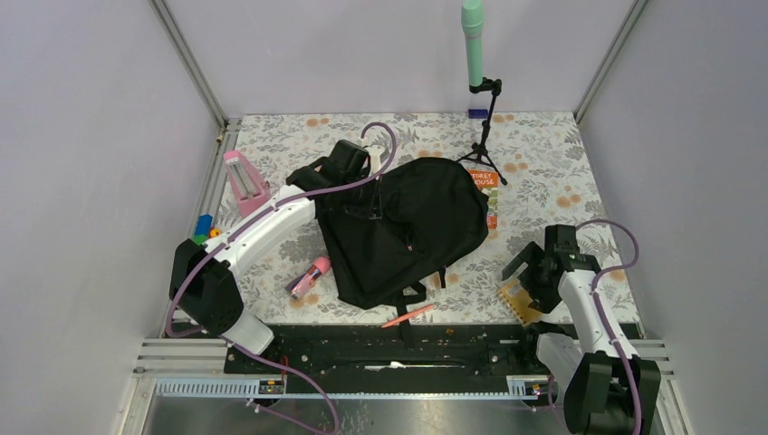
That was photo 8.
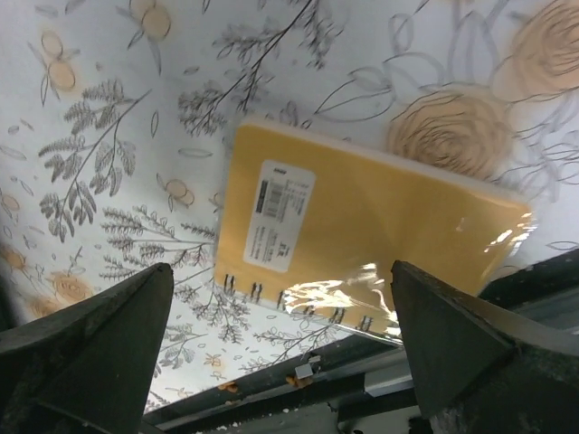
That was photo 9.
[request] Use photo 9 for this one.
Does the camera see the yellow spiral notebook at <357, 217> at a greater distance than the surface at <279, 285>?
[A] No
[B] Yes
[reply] A
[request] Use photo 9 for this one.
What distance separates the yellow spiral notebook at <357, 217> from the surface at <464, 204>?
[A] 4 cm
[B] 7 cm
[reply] A
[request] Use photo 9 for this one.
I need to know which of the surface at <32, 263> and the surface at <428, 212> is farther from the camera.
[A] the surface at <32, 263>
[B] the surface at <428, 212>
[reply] A
